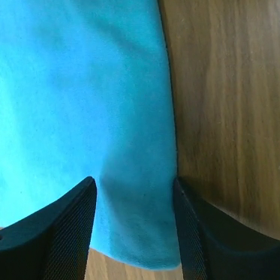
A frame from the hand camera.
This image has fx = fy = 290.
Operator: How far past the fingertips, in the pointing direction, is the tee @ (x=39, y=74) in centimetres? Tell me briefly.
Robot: About 6.0 centimetres.
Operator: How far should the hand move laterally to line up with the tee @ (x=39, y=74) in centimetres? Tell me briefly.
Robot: Close to 5.6 centimetres to the left.
